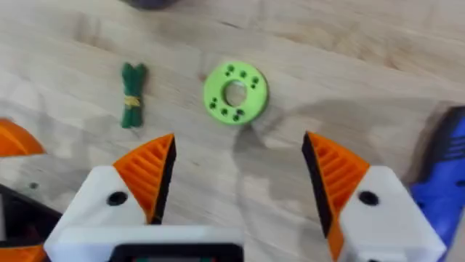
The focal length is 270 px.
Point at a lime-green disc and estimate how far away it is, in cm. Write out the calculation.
Position in the image: (231, 72)
Endpoints: (204, 93), (267, 93)
Apparent span = 267 - 204 = 63 px
Real span: about 8.8 cm
Depth = focal length * real span / apparent span = 270 * 8.8 / 63 = 37.7 cm
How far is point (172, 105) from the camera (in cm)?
40.5
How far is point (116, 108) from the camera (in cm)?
42.6
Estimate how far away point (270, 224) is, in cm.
37.9
